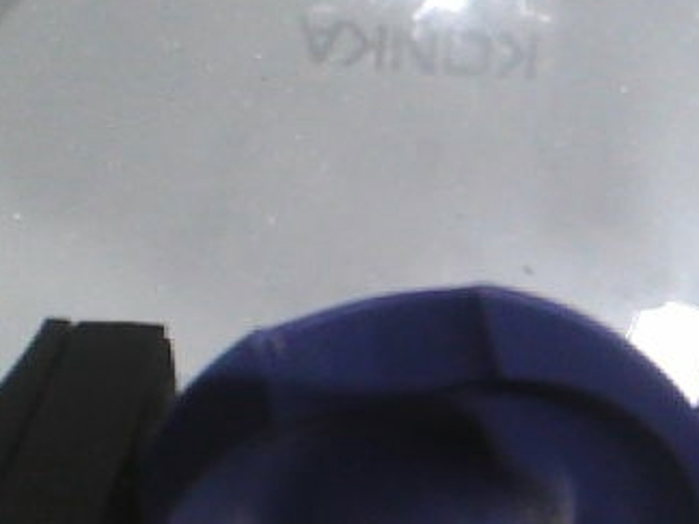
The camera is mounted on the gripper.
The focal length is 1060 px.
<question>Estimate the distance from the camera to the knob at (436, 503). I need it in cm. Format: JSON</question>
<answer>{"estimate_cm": 10}</answer>
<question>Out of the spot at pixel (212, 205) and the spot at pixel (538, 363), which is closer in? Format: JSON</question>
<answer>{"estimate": "spot at pixel (538, 363)"}</answer>
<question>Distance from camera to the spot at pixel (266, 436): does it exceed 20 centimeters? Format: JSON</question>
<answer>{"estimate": false}</answer>
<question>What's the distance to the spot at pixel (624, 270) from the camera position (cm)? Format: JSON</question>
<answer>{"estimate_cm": 16}</answer>
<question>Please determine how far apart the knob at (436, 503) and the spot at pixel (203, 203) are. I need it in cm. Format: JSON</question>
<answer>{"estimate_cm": 7}</answer>
